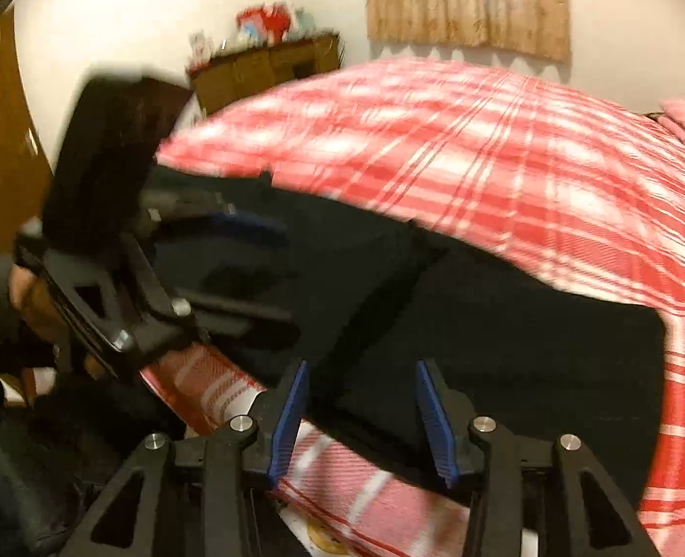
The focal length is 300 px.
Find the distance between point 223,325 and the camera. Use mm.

roughly 105mm

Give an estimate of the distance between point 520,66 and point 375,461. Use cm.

roughly 237.2cm

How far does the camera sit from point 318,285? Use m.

roughly 0.206m

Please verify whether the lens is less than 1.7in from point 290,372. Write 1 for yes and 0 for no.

0

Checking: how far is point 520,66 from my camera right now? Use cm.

roughly 142.9cm

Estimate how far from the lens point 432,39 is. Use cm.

roughly 160.4cm

